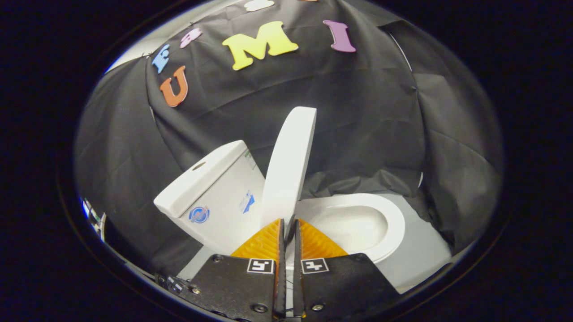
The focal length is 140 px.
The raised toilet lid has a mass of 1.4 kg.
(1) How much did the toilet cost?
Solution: The photo doesn't show a price, so I can't tell what the toilet cost.
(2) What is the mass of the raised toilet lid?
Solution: 1.4 kg
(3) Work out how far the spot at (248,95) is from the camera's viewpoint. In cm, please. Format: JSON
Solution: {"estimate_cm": 77.8}
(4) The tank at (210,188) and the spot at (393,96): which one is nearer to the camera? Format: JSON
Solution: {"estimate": "tank at (210,188)"}
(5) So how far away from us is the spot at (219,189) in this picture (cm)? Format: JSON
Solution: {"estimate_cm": 34.0}
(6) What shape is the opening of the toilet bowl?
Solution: Roughly oval
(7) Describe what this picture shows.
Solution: A gripper with orange-yellow pads is in front of a white toilet with its lid raised, set against black cloth with colourful letters on it.
